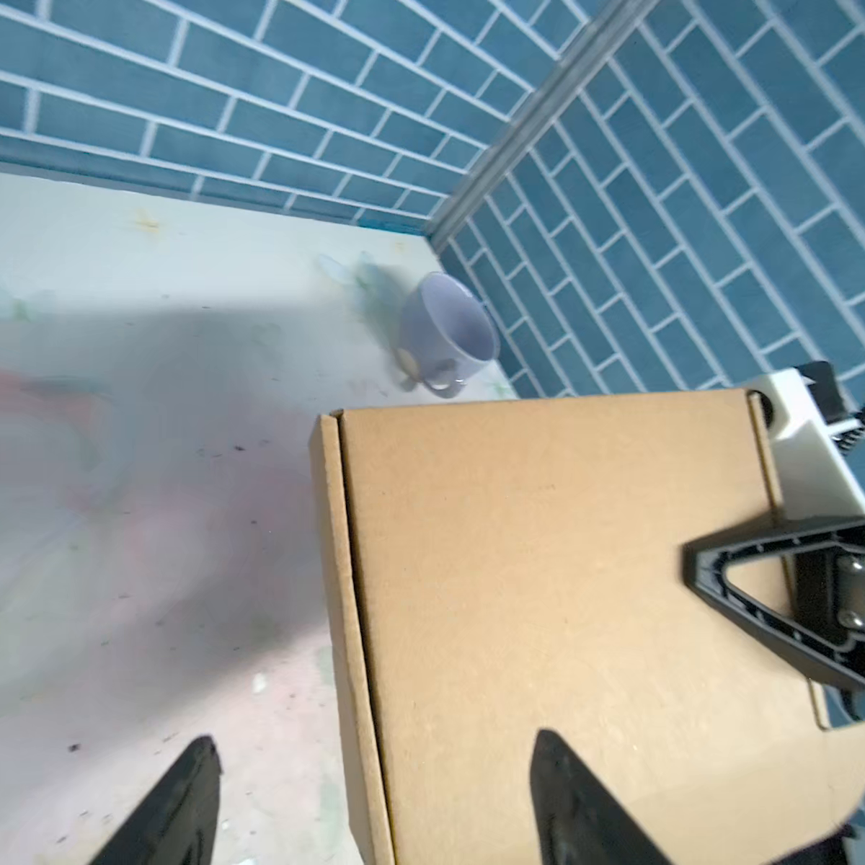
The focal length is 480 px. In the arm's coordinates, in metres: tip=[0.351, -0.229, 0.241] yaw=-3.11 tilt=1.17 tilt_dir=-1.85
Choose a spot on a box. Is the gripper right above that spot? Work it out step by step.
Box: pixel (512, 520)
Going straight down, the gripper lands at: (93, 805)
Error right in the picture ≈ 0.075 m
Error up in the picture ≈ 0.077 m
Picture right, in the arm's axes = (cos(yaw), sin(yaw)) = (cos(-3.11), sin(-3.11)) = (-1.000, -0.032)
Picture up, in the arm's axes = (-sin(yaw), cos(yaw)) = (0.032, -1.000)
Move = error right · picture right + error up · picture up = 0.075 · (-1.000, -0.032) + 0.077 · (0.032, -1.000) = (-0.073, -0.079) m
New position = tip + move = (0.351, -0.229) + (-0.073, -0.079) = (0.278, -0.308) m
Distance to move = √((-0.073)² + (-0.079)²) = 0.108 m
Lined up (within 0.02 m)? 0.108 ≥ 0.02, so no
